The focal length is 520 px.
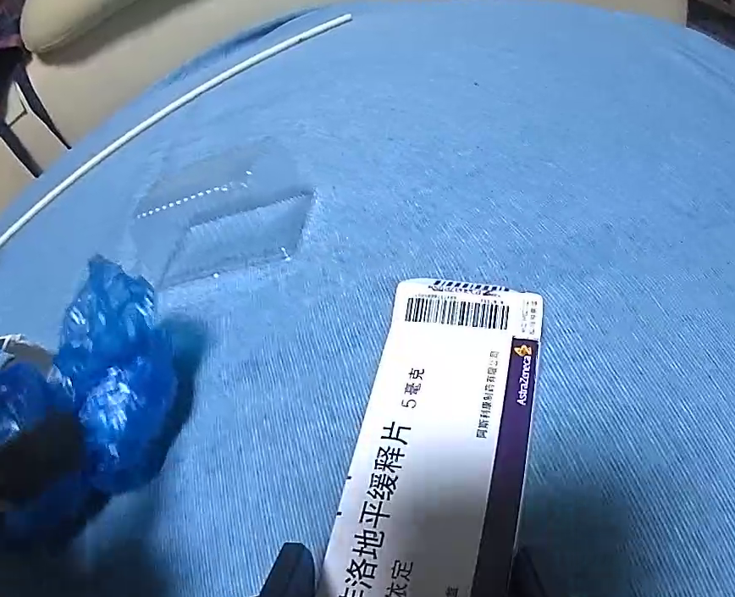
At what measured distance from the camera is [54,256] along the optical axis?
35.3 centimetres

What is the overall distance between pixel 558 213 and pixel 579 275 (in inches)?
1.48

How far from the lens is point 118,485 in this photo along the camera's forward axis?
6.43 inches

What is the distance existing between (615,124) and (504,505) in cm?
21.8

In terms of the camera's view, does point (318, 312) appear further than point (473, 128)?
No

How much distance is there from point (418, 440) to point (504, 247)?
0.098 meters

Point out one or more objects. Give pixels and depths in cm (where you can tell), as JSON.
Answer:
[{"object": "clear plastic tray", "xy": [221, 219]}, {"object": "white rod", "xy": [127, 138], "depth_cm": 48.0}, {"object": "bag", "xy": [102, 397], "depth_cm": 15.9}]

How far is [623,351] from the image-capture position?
149 millimetres

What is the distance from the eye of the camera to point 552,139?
0.801ft

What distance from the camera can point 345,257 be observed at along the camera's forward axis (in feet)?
0.725

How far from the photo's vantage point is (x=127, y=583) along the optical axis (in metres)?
0.144

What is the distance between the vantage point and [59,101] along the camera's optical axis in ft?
1.981

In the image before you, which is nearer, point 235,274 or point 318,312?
point 318,312

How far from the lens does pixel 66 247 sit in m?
0.352

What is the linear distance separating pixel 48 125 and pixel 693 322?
786mm

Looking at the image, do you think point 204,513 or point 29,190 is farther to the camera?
point 29,190

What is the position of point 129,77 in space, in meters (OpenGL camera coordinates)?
(-0.315, 0.311, -0.603)

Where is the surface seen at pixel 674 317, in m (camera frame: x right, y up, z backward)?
(0.101, -0.002, -0.152)
